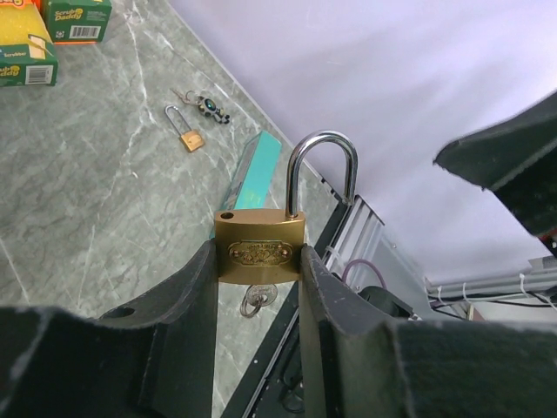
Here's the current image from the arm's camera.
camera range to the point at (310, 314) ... 0.09 meters
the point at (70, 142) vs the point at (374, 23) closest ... The point at (70, 142)
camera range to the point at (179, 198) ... 0.46 meters
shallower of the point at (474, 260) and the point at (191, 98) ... The point at (191, 98)
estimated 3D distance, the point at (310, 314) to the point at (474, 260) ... 0.71 meters
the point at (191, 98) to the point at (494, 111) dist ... 0.45 meters
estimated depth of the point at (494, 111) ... 0.48 meters
